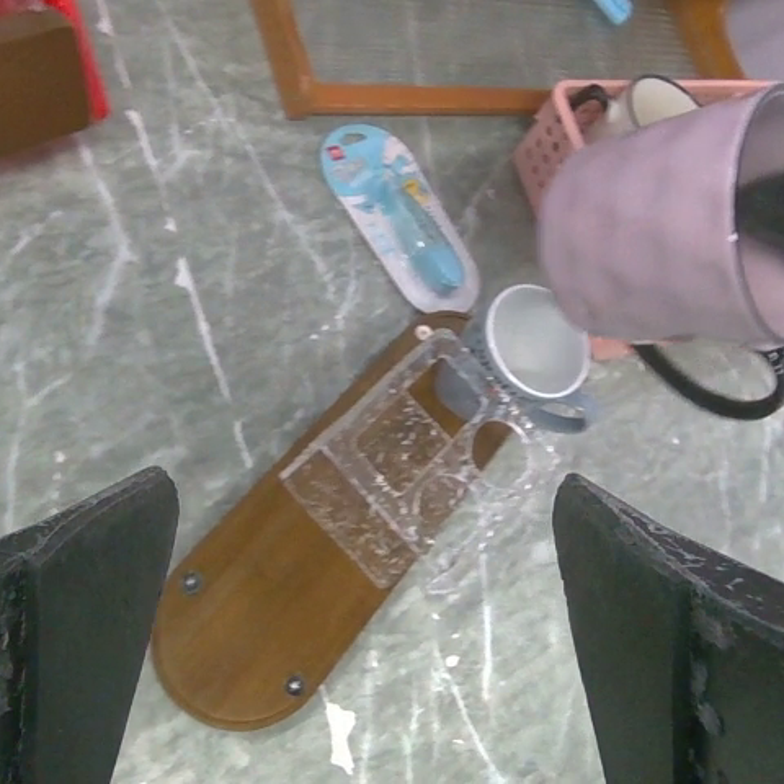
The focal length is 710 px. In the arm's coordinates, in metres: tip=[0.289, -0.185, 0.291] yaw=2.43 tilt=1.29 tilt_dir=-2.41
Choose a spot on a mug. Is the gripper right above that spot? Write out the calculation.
Mug: pixel (659, 276)
Where the gripper would land: (178, 595)
Offset right in the picture ≈ 0.119 m
Offset up in the picture ≈ 0.090 m
Picture right, in the arm's axes = (cos(yaw), sin(yaw)) = (cos(2.43), sin(2.43)) = (-0.757, 0.653)
Picture up, in the arm's axes = (-sin(yaw), cos(yaw)) = (-0.653, -0.757)
Move = offset right · picture right + offset up · picture up = 0.119 · (-0.757, 0.653) + 0.090 · (-0.653, -0.757) = (-0.149, 0.010) m
New position = tip + move = (0.289, -0.185) + (-0.149, 0.010) = (0.140, -0.175) m
Distance to move = √((-0.149)² + 0.010²) = 0.149 m
Lined up (within 0.02 m)? 0.149 ≥ 0.02, so no
